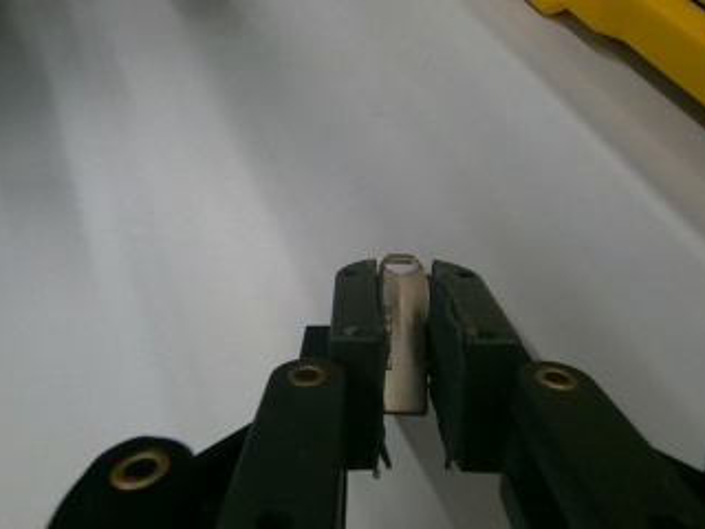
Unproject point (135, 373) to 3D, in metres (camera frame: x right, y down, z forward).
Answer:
(-0.059, 0.030, 0.129)

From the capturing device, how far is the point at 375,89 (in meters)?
0.172

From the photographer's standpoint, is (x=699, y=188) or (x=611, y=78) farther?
(x=611, y=78)

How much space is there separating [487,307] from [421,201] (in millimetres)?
70

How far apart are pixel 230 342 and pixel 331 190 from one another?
56mm

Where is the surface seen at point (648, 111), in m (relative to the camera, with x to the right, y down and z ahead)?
(0.098, -0.051, 0.157)

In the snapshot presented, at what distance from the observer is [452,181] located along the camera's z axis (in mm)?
150

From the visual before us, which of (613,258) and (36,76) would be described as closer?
(613,258)

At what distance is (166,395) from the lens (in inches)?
4.94

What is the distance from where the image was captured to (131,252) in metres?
0.148

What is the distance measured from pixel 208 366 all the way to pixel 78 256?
0.059 m

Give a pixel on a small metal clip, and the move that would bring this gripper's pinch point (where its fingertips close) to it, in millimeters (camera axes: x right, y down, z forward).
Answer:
[402, 336], offset (0, 5, -19)

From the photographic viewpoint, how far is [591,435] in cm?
5.7

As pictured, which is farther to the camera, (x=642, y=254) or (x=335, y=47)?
(x=335, y=47)

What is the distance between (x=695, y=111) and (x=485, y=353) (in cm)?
13.9

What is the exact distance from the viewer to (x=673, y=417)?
112mm

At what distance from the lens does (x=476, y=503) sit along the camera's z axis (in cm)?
10.7

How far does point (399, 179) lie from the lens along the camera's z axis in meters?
0.152
